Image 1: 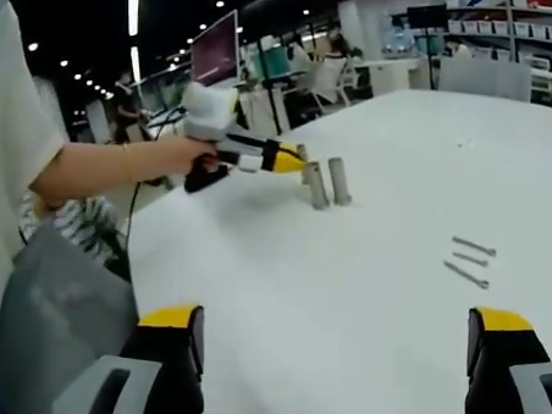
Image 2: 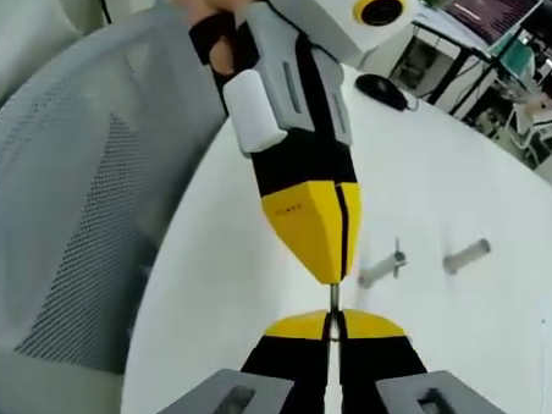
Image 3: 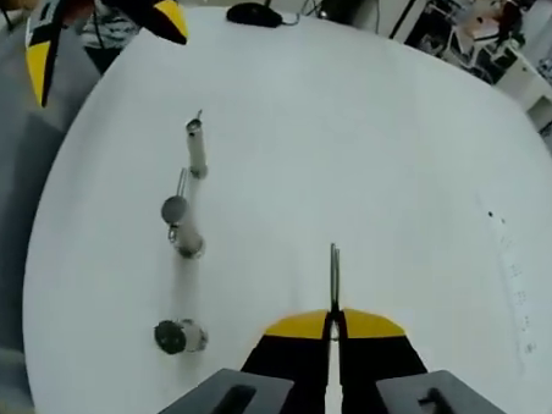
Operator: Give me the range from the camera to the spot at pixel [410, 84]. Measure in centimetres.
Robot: 39.9
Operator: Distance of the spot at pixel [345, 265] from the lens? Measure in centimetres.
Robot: 22.2
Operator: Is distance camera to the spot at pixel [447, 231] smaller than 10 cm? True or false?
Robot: False
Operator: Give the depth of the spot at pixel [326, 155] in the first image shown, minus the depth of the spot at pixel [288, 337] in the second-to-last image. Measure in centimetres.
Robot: 43.2
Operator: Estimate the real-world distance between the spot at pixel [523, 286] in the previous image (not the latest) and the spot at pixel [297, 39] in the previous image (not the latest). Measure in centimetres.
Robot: 48.3
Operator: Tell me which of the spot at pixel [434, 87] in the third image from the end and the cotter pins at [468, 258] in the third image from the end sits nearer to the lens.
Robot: cotter pins at [468, 258] in the third image from the end
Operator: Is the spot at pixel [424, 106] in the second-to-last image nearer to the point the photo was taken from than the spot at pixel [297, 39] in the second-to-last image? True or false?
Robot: False
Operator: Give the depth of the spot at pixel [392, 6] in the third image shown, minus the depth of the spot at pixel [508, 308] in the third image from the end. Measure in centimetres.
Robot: 121.4
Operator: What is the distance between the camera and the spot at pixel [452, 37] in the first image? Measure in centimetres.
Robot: 333.7
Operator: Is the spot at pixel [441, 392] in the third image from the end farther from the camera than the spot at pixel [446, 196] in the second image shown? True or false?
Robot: False
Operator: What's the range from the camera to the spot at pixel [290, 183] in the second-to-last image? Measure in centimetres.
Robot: 10.1
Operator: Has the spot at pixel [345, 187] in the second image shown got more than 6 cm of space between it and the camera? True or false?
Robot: True
